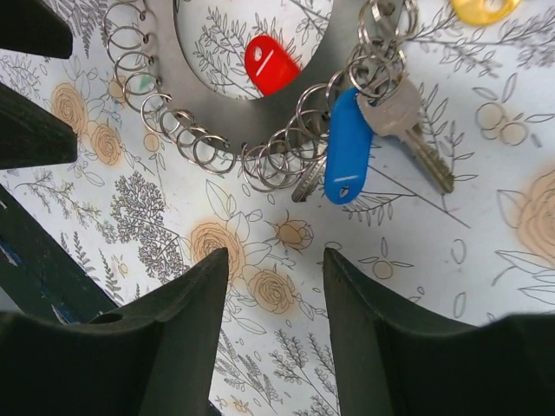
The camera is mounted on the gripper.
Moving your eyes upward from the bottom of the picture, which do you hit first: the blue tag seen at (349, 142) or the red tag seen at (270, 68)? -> The blue tag.
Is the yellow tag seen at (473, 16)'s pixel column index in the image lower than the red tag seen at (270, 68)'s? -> No.
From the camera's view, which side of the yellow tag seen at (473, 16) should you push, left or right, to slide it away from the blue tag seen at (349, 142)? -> Left.
